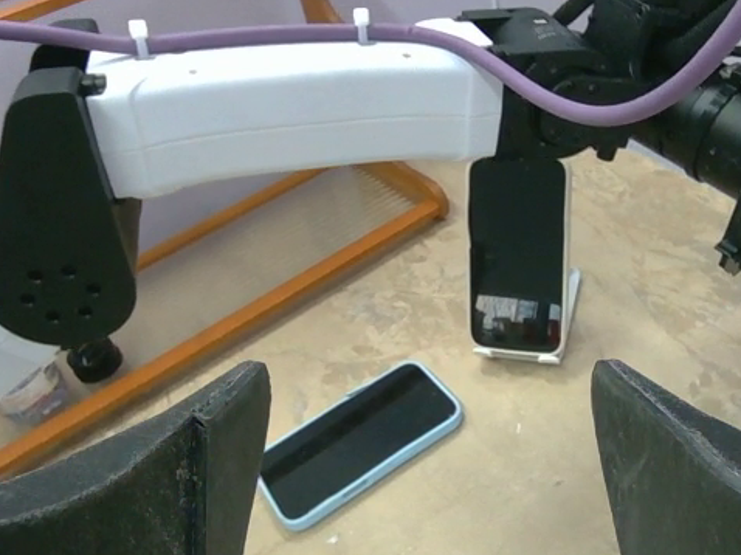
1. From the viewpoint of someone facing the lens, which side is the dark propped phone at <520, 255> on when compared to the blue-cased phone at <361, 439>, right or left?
left
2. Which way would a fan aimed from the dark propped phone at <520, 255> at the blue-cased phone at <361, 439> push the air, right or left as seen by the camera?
left
